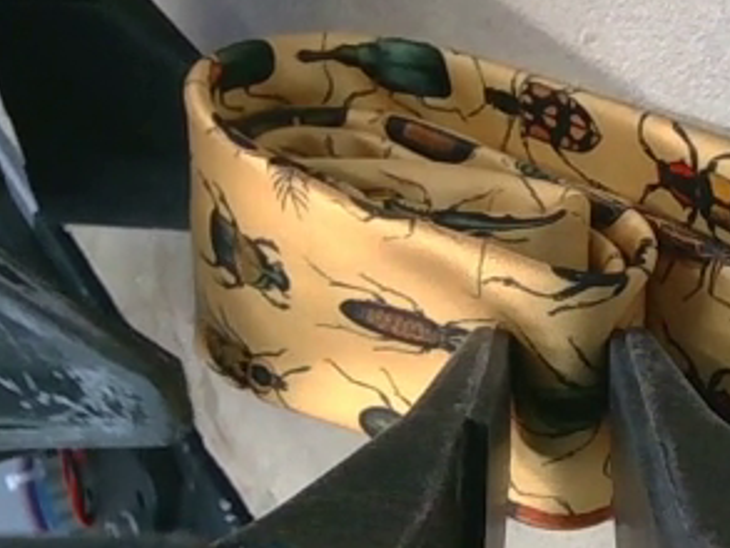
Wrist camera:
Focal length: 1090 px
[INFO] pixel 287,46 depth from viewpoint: 17.4 cm
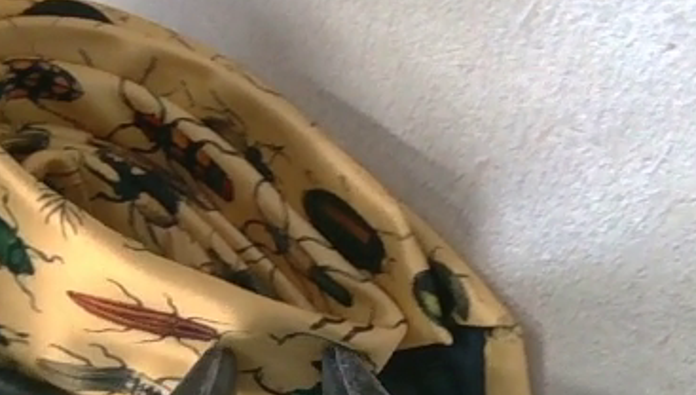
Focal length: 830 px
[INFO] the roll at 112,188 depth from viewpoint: 15.0 cm
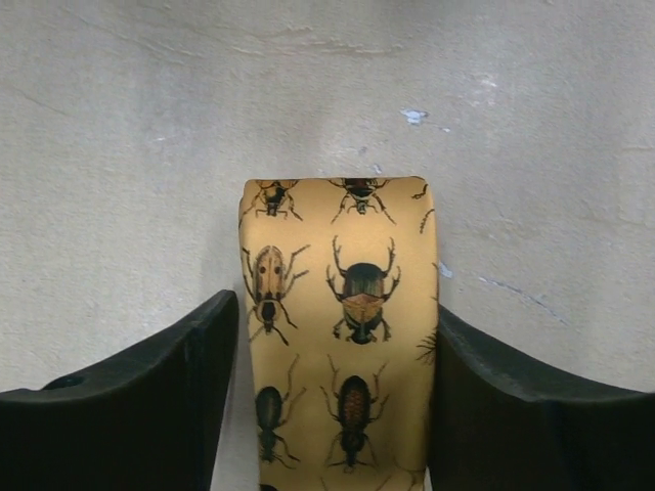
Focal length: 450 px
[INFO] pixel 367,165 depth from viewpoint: 15.6 cm
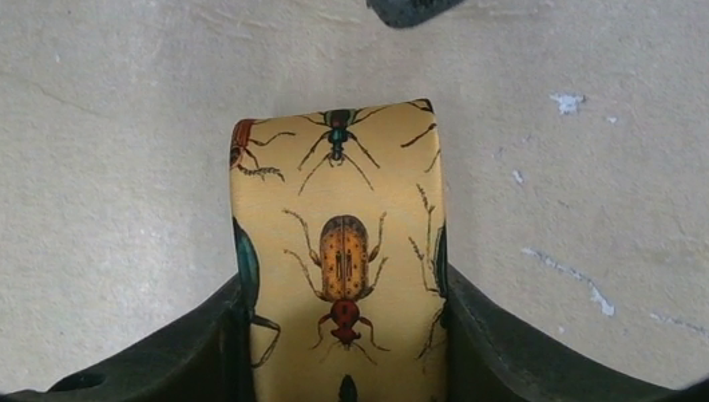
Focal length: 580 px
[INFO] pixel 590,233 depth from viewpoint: 15.3 cm
